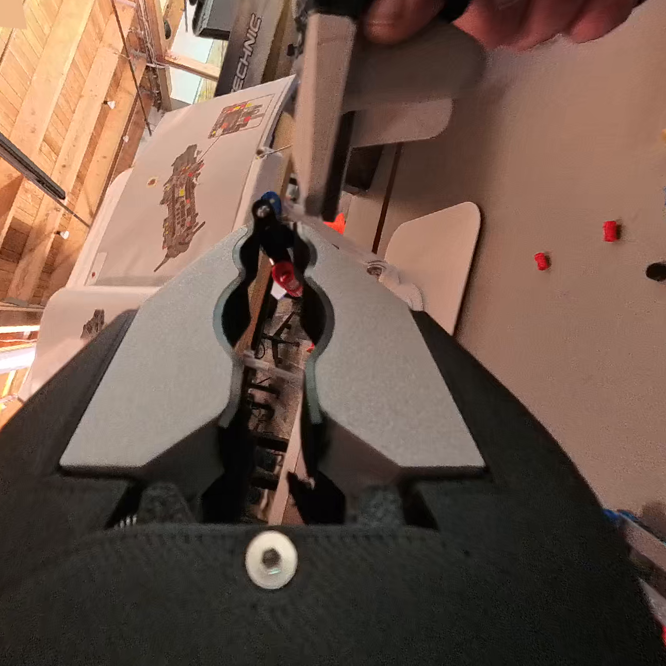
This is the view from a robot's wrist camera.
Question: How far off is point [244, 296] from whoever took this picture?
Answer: 4.1 inches

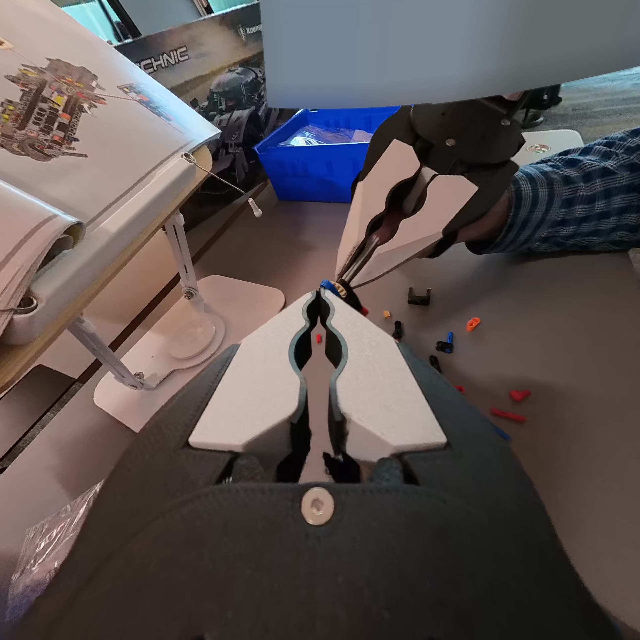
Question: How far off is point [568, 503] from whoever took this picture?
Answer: 7.2 inches

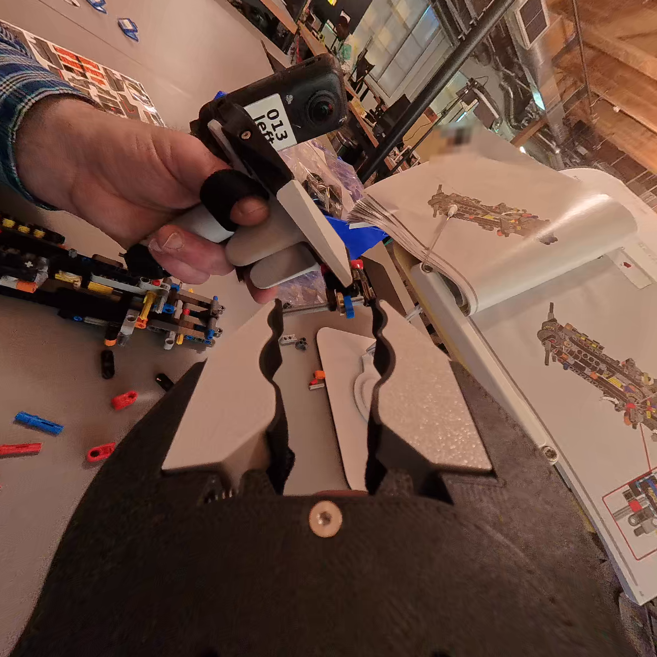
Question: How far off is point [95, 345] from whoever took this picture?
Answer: 8.6 inches

